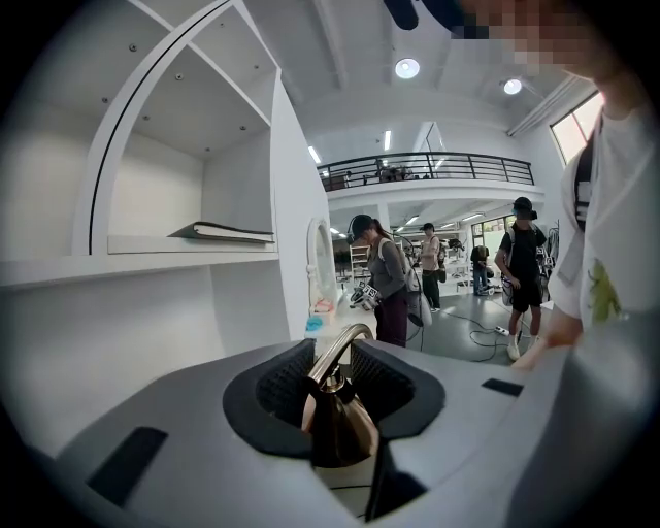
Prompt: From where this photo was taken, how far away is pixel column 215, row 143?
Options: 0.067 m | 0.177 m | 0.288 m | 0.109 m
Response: 0.288 m

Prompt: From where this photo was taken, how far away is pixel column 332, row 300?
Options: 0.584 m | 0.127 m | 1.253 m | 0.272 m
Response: 1.253 m

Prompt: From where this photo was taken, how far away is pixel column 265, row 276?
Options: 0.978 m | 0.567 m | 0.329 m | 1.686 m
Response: 0.329 m

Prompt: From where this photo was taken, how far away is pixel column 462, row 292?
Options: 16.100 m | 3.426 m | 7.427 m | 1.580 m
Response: 3.426 m

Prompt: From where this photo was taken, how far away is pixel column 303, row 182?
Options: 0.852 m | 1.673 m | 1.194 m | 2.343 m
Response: 1.194 m

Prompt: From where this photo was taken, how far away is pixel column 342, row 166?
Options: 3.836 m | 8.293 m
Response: 3.836 m

